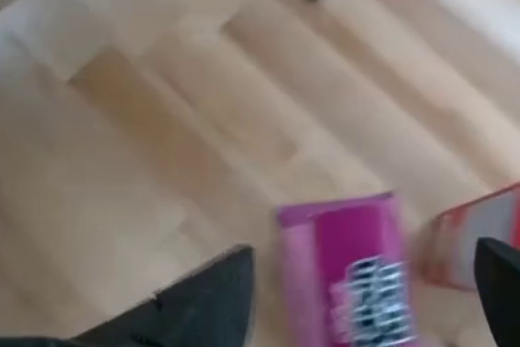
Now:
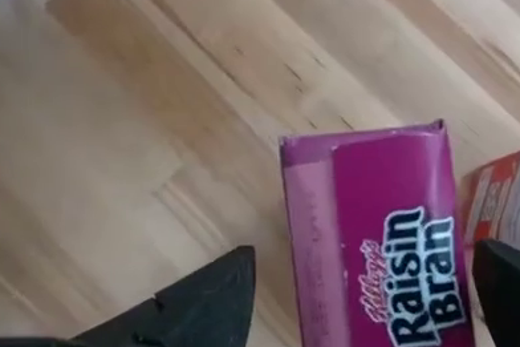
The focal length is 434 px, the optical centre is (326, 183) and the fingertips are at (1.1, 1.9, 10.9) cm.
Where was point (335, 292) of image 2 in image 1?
[314, 321]
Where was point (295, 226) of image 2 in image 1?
[285, 273]
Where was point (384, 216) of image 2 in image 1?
[351, 263]
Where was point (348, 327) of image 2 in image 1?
out of view
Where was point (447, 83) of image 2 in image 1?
[413, 142]
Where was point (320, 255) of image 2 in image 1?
[303, 294]
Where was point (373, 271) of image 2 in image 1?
[341, 305]
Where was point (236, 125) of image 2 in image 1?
[233, 180]
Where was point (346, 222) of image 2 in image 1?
[323, 269]
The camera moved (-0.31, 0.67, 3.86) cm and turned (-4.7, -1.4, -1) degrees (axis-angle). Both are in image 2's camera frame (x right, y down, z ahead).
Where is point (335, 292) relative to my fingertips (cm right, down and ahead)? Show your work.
Same point in image 1: (314, 321)
Lens distortion: small
With the camera's turn undone = (314, 321) rotated by (4.7, 1.4, 1) degrees = (323, 283)
Parallax in x = 323 − 335 = -12 px
Pixels from centre = 323 − 326 = -3 px
Depth = (focal length × move right − pixels from centre × move ahead) / parallax = (434 × (-0.31) − (-3) × 3.86) / (-12) = (-134.54 − (-11.58)) / (-12) = -122.96 / (-12) = 10.2 cm
Right of the camera = (x − centre x) × depth / focal length = (335 − 326) × 10.2 / 434 = 0.2 cm
Down from the camera = (y − centre y) × depth / focal length = (292 − 183) × 10.2 / 434 = 2.6 cm
Offset = (right, down, depth) − fingertips = (0.2, 2.6, 10.2) − (1.1, 1.9, 10.9) = (-0.9, 0.7, -0.7) cm
If I closed now, would that point be between the fingertips? yes
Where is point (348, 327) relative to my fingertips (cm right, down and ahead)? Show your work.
Same point in image 1: out of view, so can't triangulate
Depth ≈ 9.5 cm
Right of the camera = (x − centre x) × depth / focal length = (348 − 326) × 9.5 / 434 = 0.5 cm
Down from the camera = (y − centre y) × depth / focal length = (327 − 183) × 9.5 / 434 = 3.2 cm
Offset = (right, down, depth) − fingertips = (0.5, 3.2, 9.5) − (1.1, 1.9, 10.9) = (-0.6, 1.3, -1.4) cm
If I closed now, would that point be between the fingertips? yes
